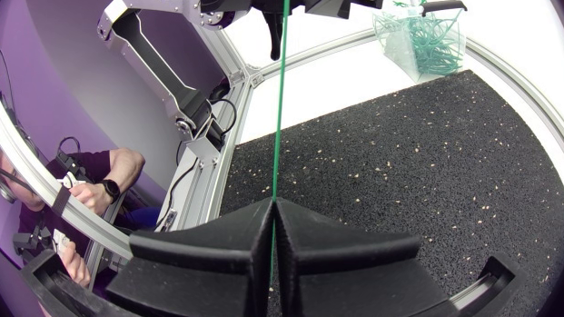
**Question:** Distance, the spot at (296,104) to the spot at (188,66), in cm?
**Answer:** 192.5 cm

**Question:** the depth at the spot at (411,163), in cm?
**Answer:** 24.9 cm

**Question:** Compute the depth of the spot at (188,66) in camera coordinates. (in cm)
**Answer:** 188.6 cm

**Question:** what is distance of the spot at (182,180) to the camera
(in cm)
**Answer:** 50.6 cm

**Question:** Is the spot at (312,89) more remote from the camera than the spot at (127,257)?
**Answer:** Yes

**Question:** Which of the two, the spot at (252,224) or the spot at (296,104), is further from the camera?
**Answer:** The spot at (296,104)

